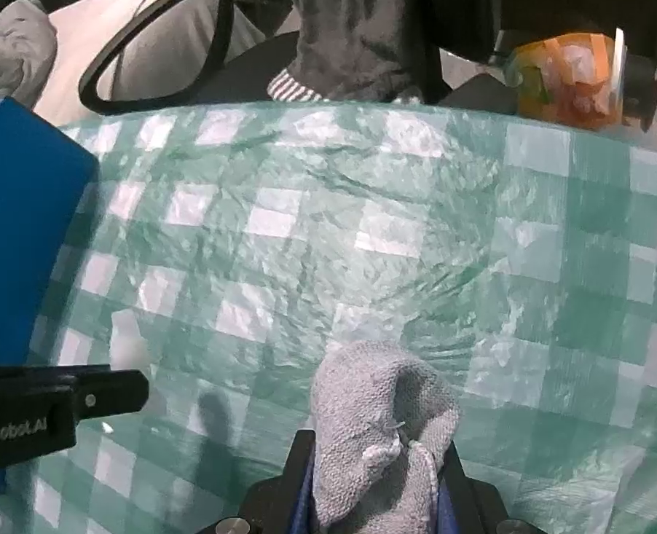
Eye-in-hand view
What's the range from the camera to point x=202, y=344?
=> Approx. 0.248 meters
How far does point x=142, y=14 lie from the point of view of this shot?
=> Approx. 0.596 meters
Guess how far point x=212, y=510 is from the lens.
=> Approx. 0.212 meters
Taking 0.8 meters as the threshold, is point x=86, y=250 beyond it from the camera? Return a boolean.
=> False
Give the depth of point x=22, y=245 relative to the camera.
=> Approx. 0.298 meters
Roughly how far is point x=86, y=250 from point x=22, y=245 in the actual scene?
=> Approx. 0.057 meters
